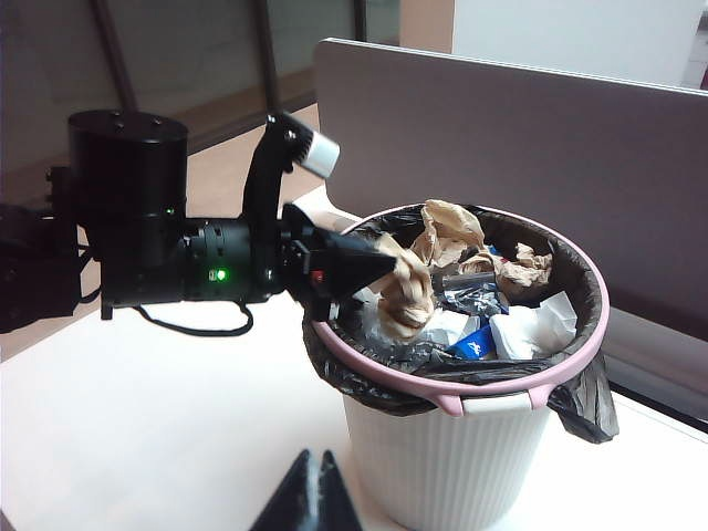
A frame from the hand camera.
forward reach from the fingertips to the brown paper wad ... 28.1 centimetres
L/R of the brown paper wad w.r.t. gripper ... right
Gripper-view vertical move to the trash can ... down
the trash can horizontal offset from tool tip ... right 7.2 centimetres
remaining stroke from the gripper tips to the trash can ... 20.5 centimetres
